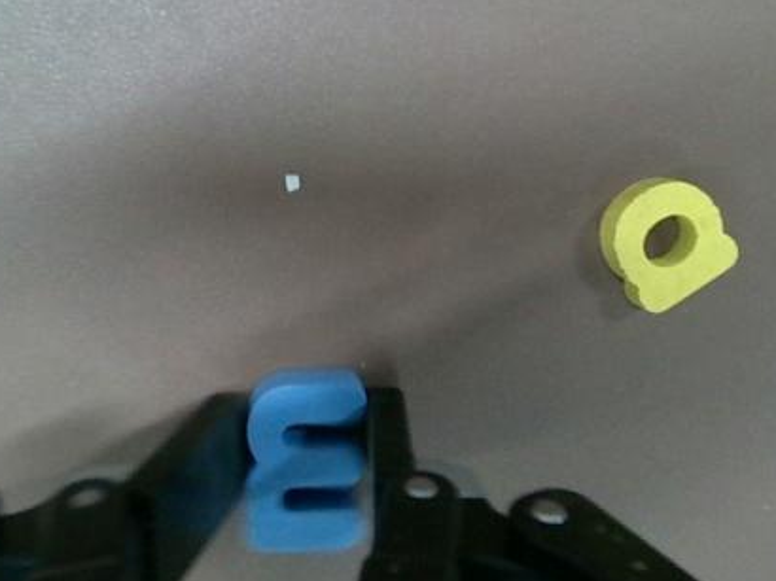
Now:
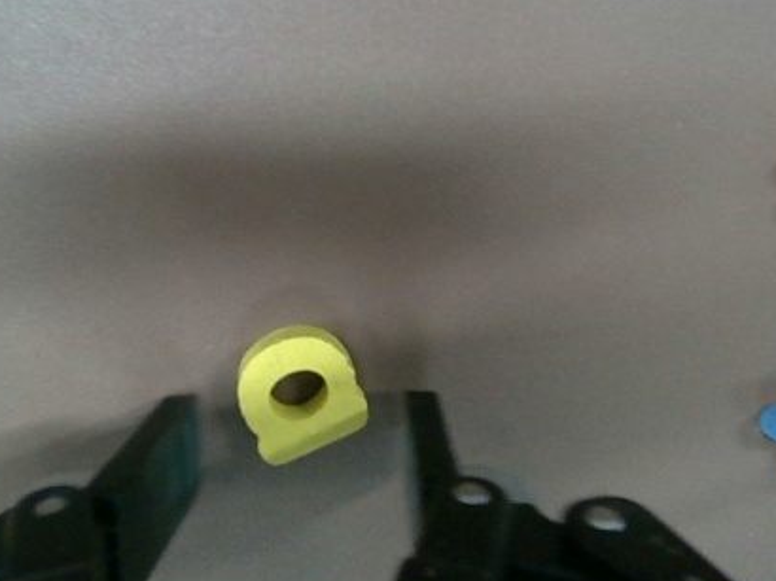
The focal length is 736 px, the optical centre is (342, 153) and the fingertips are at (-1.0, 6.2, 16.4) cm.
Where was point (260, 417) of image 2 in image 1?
[637, 266]
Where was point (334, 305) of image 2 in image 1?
[681, 156]
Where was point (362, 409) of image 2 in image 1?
[731, 248]
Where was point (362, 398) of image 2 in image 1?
[729, 236]
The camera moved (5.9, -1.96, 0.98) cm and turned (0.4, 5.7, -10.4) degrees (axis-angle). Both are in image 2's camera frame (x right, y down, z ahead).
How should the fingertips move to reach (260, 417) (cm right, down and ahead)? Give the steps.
Match in image 1: (637, 266)
Lens distortion: small
With the camera's turn undone = (637, 266) rotated by (-0.4, -5.7, 10.4) degrees = (531, 311)
Disparity in x = 531 - 260 = 271 px
Pixels from centre = 531 - 342 = 189 px
Depth = (focal length * move right - pixels from centre * move ahead) / disparity = (736 * 5.9 - 189 * 0.98) / 271 = (4342.4 - 185.22) / 271 = 4157.18 / 271 = 15.3 cm
Right of the camera = (x - centre x) * depth / focal length = (260 - 342) * 15.3 / 736 = -1.7 cm
Down from the camera = (y - centre y) * depth / focal length = (417 - 153) * 15.3 / 736 = 5.5 cm
From the fingertips = (right, down, depth) - fingertips = (-1.7, 5.5, 15.3) - (-1.0, 6.2, 16.4) = (-0.7, -0.7, -1.1) cm
Between the fingers? yes
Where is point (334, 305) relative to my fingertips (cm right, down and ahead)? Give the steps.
Match in image 1: (681, 156)
Lens distortion: small
With the camera's turn undone = (681, 156) rotated by (-0.4, -5.7, 10.4) degrees = (590, 213)
Disparity in x = 590 - 334 = 256 px
Pixels from centre = 590 - 342 = 248 px
Depth = (focal length * move right - pixels from centre * move ahead) / disparity = (736 * 5.9 - 248 * 0.98) / 256 = (4342.4 - 243.04) / 256 = 4099.36 / 256 = 16.0 cm
Right of the camera = (x - centre x) * depth / focal length = (334 - 342) * 16.0 / 736 = -0.2 cm
Down from the camera = (y - centre y) * depth / focal length = (305 - 153) * 16.0 / 736 = 3.3 cm
From the fingertips = (right, down, depth) - fingertips = (-0.2, 3.3, 16.0) - (-1.0, 6.2, 16.4) = (0.8, -2.9, -0.4) cm
Between the fingers? no
